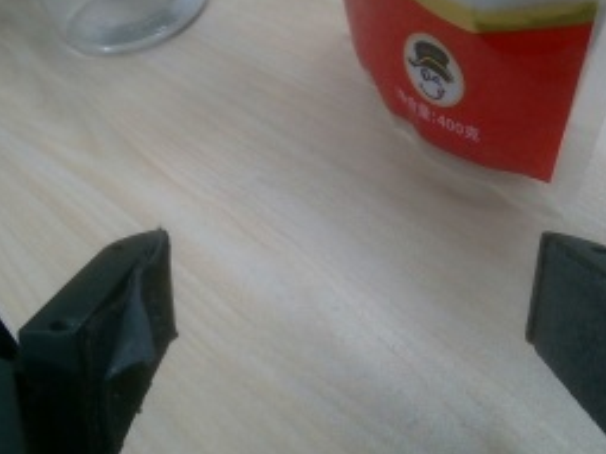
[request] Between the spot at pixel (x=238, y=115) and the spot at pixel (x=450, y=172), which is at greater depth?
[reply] the spot at pixel (x=238, y=115)
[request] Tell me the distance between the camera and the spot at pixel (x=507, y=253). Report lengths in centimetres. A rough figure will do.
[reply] 15 cm
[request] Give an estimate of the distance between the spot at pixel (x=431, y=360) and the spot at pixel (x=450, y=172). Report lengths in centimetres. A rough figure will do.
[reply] 7 cm
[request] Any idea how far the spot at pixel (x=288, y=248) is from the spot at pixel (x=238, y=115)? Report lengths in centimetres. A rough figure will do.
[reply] 7 cm
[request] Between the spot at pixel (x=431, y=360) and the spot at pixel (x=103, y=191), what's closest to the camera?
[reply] the spot at pixel (x=431, y=360)
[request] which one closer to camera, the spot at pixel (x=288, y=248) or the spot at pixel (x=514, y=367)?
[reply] the spot at pixel (x=514, y=367)
